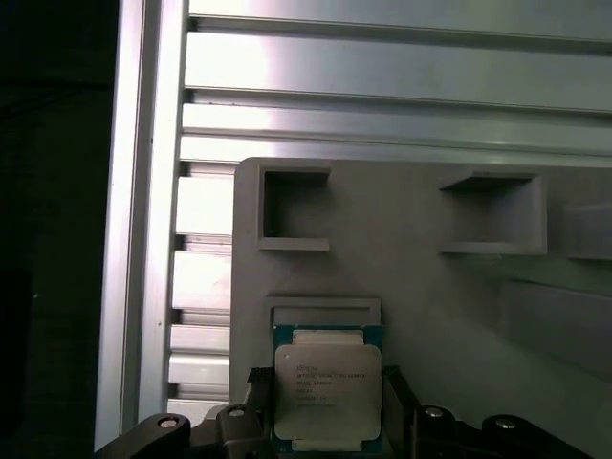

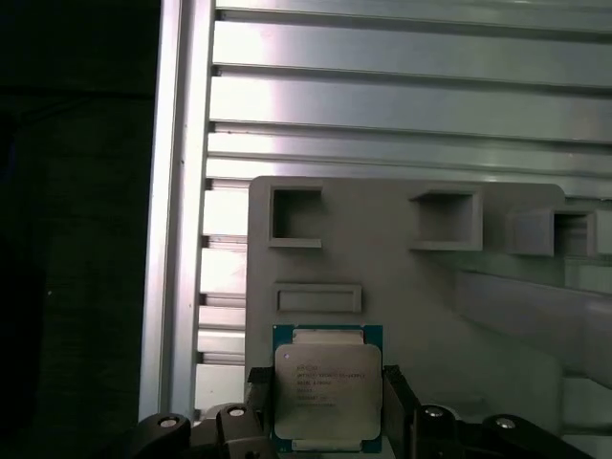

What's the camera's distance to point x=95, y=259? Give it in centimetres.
In this image, the depth of point x=95, y=259 is roughly 108.7 centimeters.

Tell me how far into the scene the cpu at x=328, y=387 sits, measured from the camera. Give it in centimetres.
The z-distance from the camera to the cpu at x=328, y=387 is 14.9 centimeters.

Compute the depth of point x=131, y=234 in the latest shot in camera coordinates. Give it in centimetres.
The distance between the camera and point x=131, y=234 in the latest shot comes out to 109.1 centimeters.

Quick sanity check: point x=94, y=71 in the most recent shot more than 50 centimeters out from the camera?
yep

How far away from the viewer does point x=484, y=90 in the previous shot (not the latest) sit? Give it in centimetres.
The z-distance from the camera to point x=484, y=90 in the previous shot (not the latest) is 20.8 centimeters.

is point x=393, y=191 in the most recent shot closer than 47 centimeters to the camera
yep

